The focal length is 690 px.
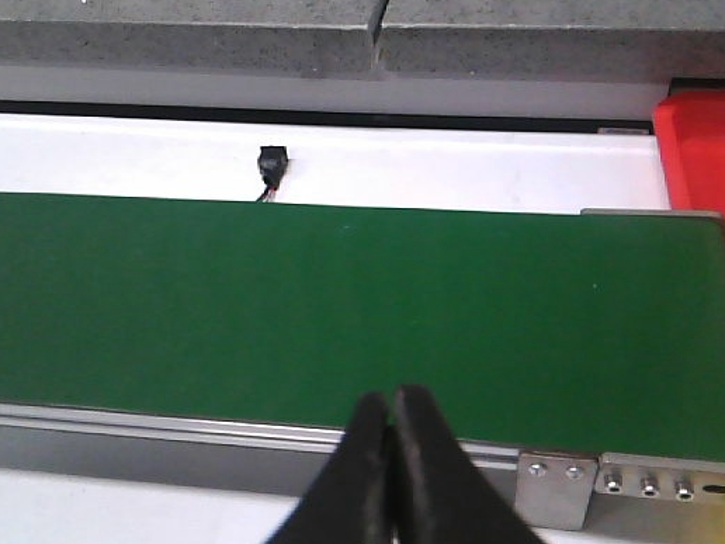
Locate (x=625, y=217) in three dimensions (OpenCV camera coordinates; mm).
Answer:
(148, -31, 384)

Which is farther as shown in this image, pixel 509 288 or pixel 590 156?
pixel 590 156

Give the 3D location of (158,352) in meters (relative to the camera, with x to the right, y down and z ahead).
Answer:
(-0.103, 0.040, 0.354)

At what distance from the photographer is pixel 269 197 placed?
532 millimetres

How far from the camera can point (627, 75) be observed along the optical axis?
499 millimetres

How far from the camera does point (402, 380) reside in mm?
328

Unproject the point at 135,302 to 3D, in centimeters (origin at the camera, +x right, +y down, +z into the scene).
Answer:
(-12.2, 1.6, 37.9)

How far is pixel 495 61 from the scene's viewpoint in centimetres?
51.0

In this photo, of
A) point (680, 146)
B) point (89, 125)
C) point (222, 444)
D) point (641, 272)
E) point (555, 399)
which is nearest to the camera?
point (555, 399)

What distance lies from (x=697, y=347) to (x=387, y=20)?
32.2 centimetres

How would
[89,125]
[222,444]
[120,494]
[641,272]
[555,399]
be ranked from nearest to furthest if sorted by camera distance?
1. [555,399]
2. [222,444]
3. [641,272]
4. [120,494]
5. [89,125]

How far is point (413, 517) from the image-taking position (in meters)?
0.08

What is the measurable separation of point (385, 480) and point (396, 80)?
19.62 inches

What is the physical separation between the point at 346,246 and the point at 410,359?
0.280ft

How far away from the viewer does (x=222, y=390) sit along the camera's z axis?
0.34 m

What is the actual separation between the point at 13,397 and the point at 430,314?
0.21 m

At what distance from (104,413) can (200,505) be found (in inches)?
2.99

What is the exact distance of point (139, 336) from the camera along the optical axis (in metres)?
0.36

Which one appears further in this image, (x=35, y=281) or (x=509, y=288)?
(x=35, y=281)

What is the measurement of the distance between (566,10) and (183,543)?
428 millimetres

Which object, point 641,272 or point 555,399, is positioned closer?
point 555,399

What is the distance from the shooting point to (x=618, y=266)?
1.184 feet

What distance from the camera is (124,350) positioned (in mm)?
357
